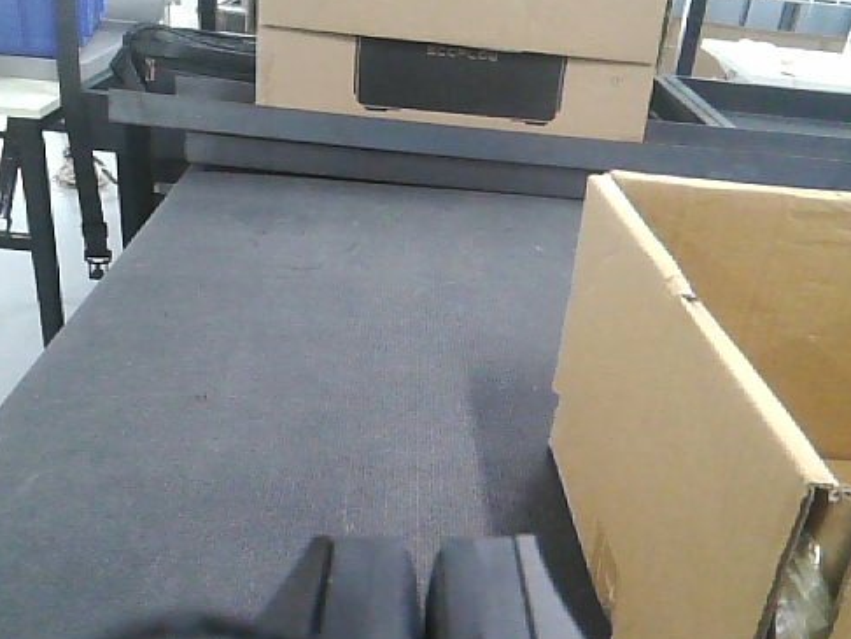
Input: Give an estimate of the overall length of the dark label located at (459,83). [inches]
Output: 9.6
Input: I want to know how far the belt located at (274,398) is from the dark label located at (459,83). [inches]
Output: 21.6
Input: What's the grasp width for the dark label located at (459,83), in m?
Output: 0.075
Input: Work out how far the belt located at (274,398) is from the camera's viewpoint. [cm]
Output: 62.6
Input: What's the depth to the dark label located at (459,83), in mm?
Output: 1022
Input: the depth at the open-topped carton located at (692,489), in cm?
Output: 33.1
